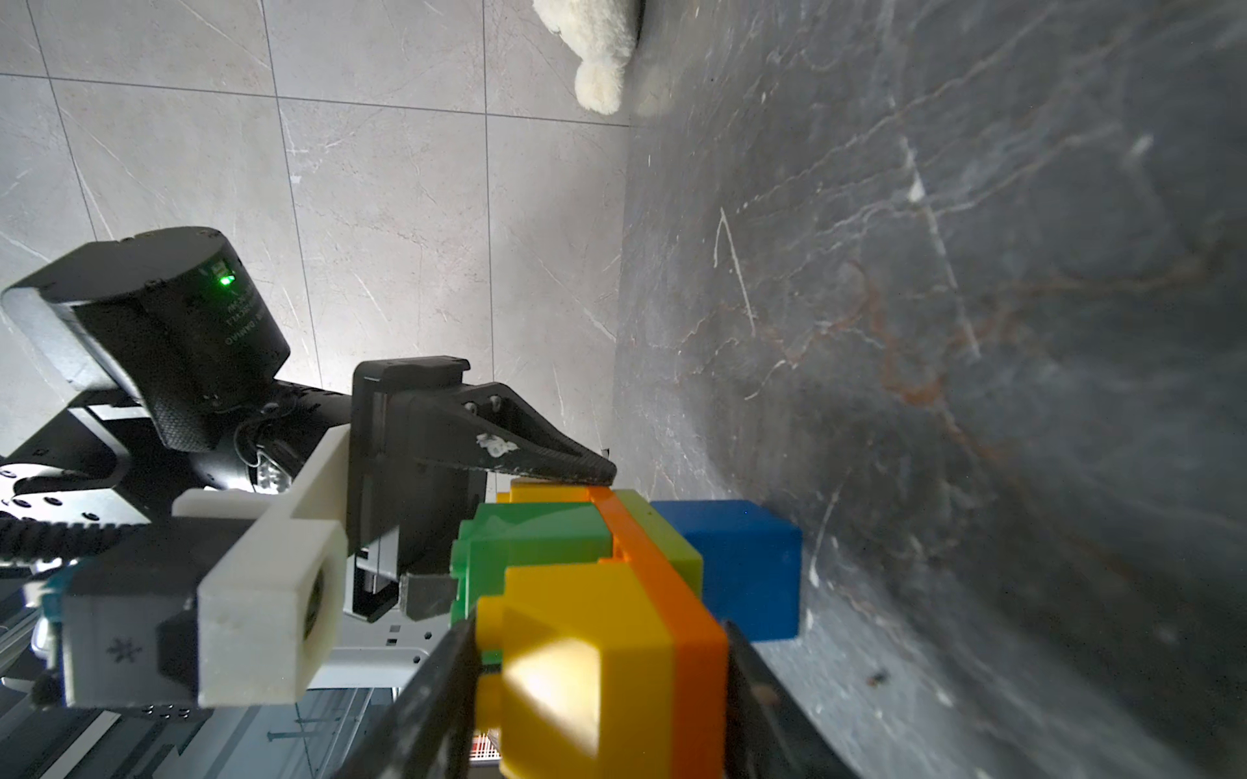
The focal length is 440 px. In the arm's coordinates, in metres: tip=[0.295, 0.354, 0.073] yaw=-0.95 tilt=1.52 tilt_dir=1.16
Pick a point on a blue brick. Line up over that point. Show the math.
Blue brick: at (747, 542)
Going straight down, the gripper lands at: (877, 646)
Offset right in the picture ≈ -0.022 m
Offset up in the picture ≈ 0.027 m
Picture right, in the arm's axes = (cos(yaw), sin(yaw)) = (cos(-0.95), sin(-0.95)) = (0.582, -0.813)
Picture up, in the arm's axes = (-sin(yaw), cos(yaw)) = (0.813, 0.582)
Move = offset right × picture right + offset up × picture up = -0.022 × (0.582, -0.813) + 0.027 × (0.813, 0.582) = (0.009, 0.034) m
New position = tip + move = (0.295, 0.354) + (0.009, 0.034) = (0.304, 0.388) m
Distance to move = √(0.009² + 0.034²) = 0.035 m
Lined up already (within 0.02 m)? 0.035 ≥ 0.02, so no
